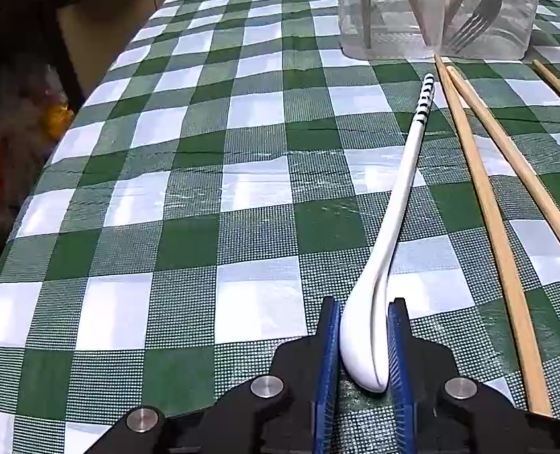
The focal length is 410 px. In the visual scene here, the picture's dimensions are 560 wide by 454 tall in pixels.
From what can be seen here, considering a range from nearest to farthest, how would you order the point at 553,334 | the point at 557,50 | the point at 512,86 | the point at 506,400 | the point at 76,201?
the point at 506,400 < the point at 553,334 < the point at 76,201 < the point at 512,86 < the point at 557,50

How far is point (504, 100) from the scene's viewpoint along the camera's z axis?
8.01 inches

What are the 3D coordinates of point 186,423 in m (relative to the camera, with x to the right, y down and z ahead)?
(-0.021, 0.040, 0.076)

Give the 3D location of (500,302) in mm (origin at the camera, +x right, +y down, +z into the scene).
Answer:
(74, 27, 123)

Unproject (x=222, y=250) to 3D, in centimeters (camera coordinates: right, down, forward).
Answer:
(-2.3, 0.9, 15.7)

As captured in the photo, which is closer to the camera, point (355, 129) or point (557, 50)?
point (355, 129)

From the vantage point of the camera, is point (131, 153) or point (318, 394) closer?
point (318, 394)

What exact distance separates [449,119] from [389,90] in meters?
0.043

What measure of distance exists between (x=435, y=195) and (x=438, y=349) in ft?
0.284

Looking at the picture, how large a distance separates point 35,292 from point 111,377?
0.062 metres

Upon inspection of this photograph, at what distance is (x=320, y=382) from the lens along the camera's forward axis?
83 millimetres

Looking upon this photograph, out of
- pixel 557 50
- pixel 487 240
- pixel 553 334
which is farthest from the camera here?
pixel 557 50

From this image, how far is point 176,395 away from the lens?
0.121m

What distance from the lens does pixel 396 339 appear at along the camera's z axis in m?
0.095

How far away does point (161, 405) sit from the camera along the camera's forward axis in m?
0.119

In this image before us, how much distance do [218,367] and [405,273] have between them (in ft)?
0.236

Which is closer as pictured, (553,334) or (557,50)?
(553,334)

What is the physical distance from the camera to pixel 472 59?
24.2 centimetres

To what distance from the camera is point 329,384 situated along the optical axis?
84mm

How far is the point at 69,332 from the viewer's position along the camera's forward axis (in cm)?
14.0

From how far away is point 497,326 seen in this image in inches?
4.62

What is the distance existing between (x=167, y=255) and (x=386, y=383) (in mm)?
97

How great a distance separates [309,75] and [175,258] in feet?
0.482
